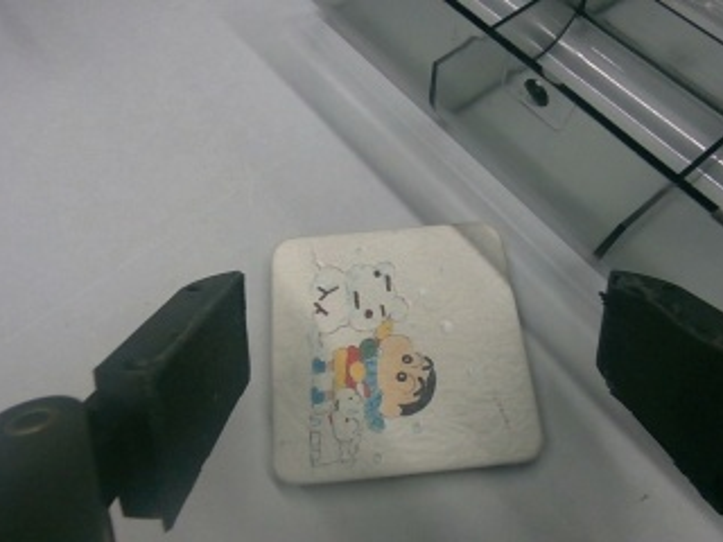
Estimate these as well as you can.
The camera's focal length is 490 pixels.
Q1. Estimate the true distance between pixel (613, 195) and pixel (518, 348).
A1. 4.0 cm

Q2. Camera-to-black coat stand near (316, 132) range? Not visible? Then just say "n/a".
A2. n/a

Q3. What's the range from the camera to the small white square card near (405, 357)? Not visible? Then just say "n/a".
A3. 11.2 cm

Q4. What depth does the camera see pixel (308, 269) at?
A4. 12.3 cm

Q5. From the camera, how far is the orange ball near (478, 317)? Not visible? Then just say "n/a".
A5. n/a

